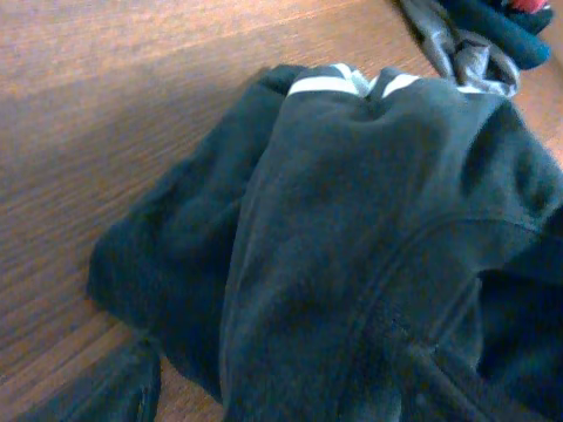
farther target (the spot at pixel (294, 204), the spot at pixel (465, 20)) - the spot at pixel (465, 20)
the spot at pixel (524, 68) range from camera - 408 mm
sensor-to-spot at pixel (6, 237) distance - 137 mm
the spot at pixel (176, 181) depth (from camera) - 163 mm
